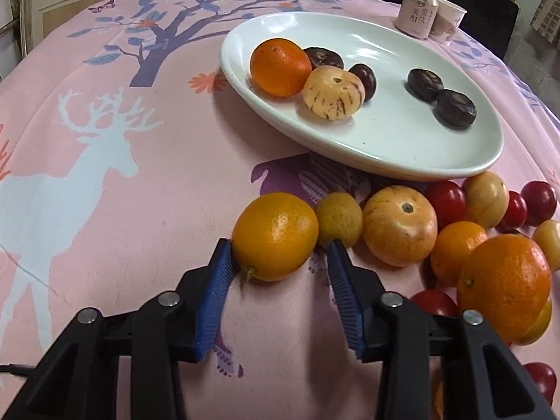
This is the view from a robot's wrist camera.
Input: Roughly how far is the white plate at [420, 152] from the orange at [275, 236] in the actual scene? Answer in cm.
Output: Just about 13.8 cm.
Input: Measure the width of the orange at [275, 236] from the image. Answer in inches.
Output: The orange at [275, 236]: about 1.6 in.
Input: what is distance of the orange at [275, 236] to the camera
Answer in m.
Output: Depth: 0.108 m.
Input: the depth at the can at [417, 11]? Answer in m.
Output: Estimated at 0.373 m.
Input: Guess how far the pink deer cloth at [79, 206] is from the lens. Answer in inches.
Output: I'd say 5.2 in.
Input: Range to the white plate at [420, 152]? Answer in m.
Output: It's about 0.187 m away.
